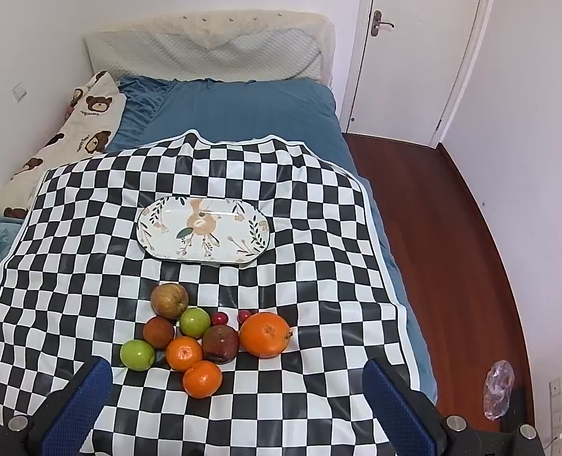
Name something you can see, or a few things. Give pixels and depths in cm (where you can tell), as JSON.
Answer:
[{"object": "wood floor", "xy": [448, 235], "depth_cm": 168.7}, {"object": "plastic bag", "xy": [499, 390]}, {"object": "blue bed", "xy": [239, 104], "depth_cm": 148.5}, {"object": "fruit", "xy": [220, 344], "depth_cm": 44.7}]

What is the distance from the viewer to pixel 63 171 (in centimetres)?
59.3

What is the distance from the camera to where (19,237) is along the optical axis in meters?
0.51

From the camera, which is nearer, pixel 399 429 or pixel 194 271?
pixel 399 429

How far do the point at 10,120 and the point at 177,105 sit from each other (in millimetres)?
874

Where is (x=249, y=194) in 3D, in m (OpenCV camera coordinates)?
(-0.068, -0.075, 0.668)

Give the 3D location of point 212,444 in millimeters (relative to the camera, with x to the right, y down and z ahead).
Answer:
(-89, 306, 336)

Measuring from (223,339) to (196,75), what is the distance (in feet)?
5.69

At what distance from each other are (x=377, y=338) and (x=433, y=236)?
141.4 cm

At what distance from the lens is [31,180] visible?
922 millimetres

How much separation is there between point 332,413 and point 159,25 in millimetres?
1973

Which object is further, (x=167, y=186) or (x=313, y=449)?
(x=167, y=186)

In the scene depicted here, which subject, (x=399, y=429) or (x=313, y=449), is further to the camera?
(x=313, y=449)

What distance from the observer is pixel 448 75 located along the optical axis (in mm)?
1762

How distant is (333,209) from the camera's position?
68.7 cm

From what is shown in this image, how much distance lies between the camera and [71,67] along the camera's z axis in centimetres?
127.6

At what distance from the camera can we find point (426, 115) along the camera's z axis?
6.820ft

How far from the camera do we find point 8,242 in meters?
0.73
